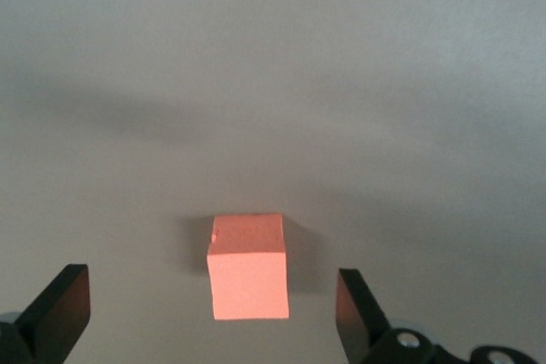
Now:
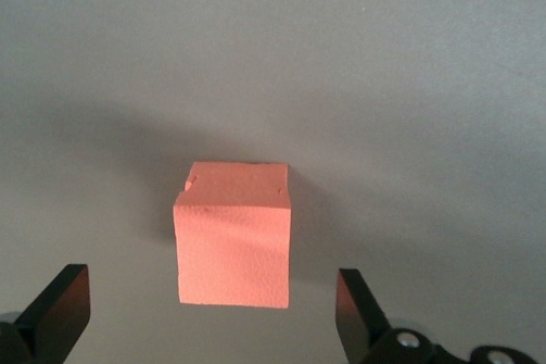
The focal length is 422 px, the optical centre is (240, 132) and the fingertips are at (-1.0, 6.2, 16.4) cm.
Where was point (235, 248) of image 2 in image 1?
[250, 280]
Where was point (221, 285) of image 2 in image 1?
[242, 306]
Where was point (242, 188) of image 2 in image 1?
[252, 237]
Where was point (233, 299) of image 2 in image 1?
[251, 314]
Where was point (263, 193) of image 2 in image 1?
[266, 241]
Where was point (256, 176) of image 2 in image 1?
[260, 226]
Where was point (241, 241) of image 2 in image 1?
[254, 276]
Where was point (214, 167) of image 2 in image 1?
[230, 221]
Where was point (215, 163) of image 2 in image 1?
[230, 217]
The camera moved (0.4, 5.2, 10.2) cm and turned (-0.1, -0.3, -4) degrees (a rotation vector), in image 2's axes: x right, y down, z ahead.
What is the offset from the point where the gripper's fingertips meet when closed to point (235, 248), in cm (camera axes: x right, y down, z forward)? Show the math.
In image 1: (250, 280)
Lens distortion: small
With the camera's turn undone = (250, 280) rotated by (0.1, 0.3, 4) degrees = (242, 280)
Shift in y = 280 - 248 = 32 px
Pixels from centre = 280 - 132 = 148 px
Depth = (focal length × move down - pixels from centre × move ahead) / shift = (422 × 5.2 - 148 × 10.2) / 32 = (2194.4 - 1509.6) / 32 = 684.8 / 32 = 21.4 cm
Right of the camera = (x - centre x) × depth / focal length = (235 - 240) × 21.4 / 422 = -0.3 cm
Down from the camera = (y - centre y) × depth / focal length = (248 - 132) × 21.4 / 422 = 5.9 cm
Offset = (right, down, depth) - fingertips = (-0.3, 5.9, 21.4) - (-1.0, 6.2, 16.4) = (0.7, -0.3, 5.0) cm
Between the fingers? no
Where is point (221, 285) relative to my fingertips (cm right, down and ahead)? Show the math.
In image 1: (242, 306)
Lens distortion: small
With the camera's turn undone = (242, 306) rotated by (0.1, 0.3, 4) degrees = (232, 305)
Shift in y = 305 - 285 = 20 px
Pixels from centre = 305 - 132 = 173 px
Depth = (focal length × move down - pixels from centre × move ahead) / shift = (422 × 5.2 - 173 × 10.2) / 20 = (2194.4 - 1764.6) / 20 = 429.8 / 20 = 21.5 cm
Right of the camera = (x - centre x) × depth / focal length = (221 - 240) × 21.5 / 422 = -1.0 cm
Down from the camera = (y - centre y) × depth / focal length = (285 - 132) × 21.5 / 422 = 7.8 cm
Offset = (right, down, depth) - fingertips = (-1.0, 7.8, 21.5) - (-1.0, 6.2, 16.4) = (0.0, 1.6, 5.1) cm
Between the fingers? no
